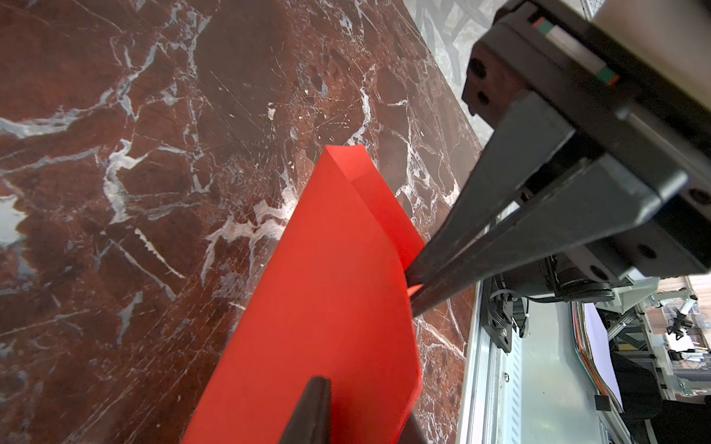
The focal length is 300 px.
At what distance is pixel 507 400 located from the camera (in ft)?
1.201

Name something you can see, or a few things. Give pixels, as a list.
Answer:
- paper (312, 302)

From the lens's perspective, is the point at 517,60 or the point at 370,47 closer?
the point at 517,60

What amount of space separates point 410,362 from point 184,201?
0.150m

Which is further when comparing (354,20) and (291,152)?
(354,20)

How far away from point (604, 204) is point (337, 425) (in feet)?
0.307

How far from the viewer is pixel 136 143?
0.157 meters

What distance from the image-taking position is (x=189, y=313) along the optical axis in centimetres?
15.3

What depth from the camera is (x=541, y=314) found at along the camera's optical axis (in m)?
0.553

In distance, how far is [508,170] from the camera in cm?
9.5

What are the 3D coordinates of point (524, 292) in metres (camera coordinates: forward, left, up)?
(0.409, -0.230, -0.090)

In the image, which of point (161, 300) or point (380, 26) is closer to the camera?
point (161, 300)

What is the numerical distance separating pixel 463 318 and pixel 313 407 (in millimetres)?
312

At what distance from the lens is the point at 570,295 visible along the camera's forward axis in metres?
0.362

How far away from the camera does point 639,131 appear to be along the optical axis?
0.086 metres

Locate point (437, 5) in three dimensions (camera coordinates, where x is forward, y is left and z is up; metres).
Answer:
(0.542, -0.150, 0.369)

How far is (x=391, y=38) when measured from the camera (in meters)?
0.426
